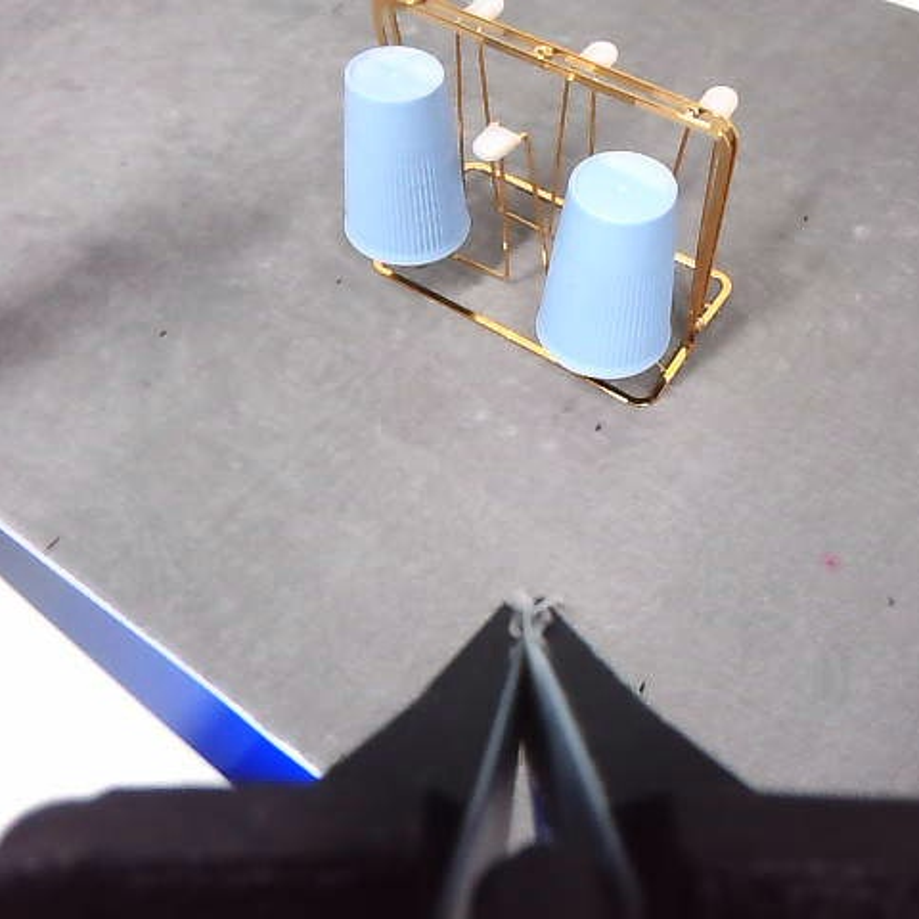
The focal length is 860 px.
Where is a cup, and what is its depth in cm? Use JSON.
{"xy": [406, 205], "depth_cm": 49.6}
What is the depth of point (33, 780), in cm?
43.4
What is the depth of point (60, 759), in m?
0.439
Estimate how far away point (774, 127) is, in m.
0.678
